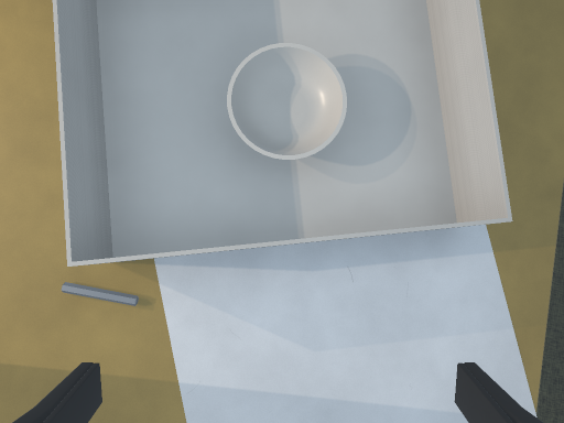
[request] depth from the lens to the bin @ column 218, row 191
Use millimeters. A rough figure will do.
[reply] 296mm or so.
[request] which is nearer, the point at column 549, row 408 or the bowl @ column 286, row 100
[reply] The bowl @ column 286, row 100 is the nearer one.
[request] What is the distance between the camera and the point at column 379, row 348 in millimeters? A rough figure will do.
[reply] 294mm or so.
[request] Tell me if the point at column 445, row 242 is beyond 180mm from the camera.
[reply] yep
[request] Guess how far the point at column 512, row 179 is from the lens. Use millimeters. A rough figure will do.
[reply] Approximately 311mm.
